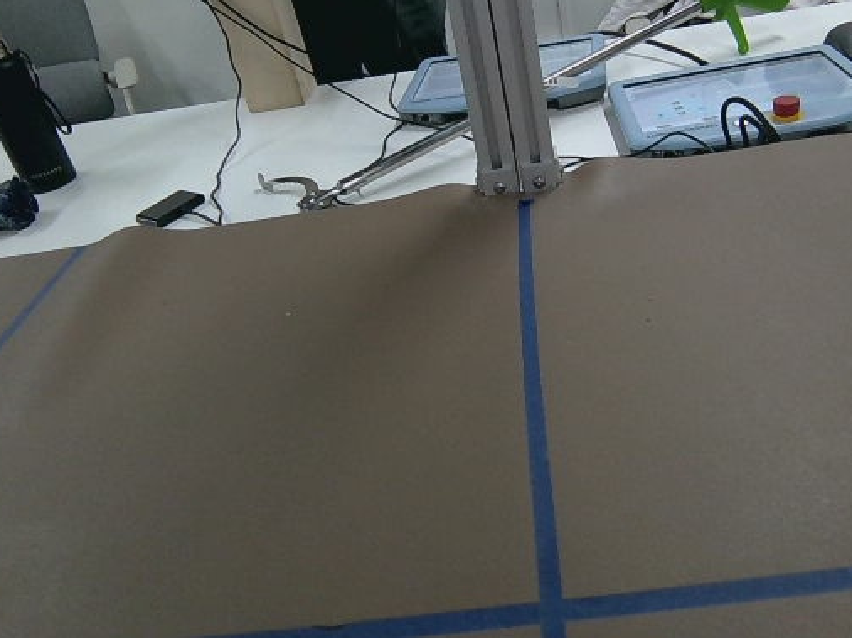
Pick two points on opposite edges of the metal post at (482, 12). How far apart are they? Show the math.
True size: about 5.9 cm
Opposite edges: (451, 18), (530, 5)
Size in pixels = sqrt((530 - 451)^2 + (18 - 5)^2) = 80 px
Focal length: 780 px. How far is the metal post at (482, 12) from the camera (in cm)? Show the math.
Depth = focal length * true size / size in pixels = 780 * 5.9 / 80 = 57.5 cm
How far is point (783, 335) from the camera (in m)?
0.447
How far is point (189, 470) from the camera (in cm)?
43.0
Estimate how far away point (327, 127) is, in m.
1.155
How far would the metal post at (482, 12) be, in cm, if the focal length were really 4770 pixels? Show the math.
Depth = focal length * true size / size in pixels = 4770 * 5.9 / 80 = 351.8 cm
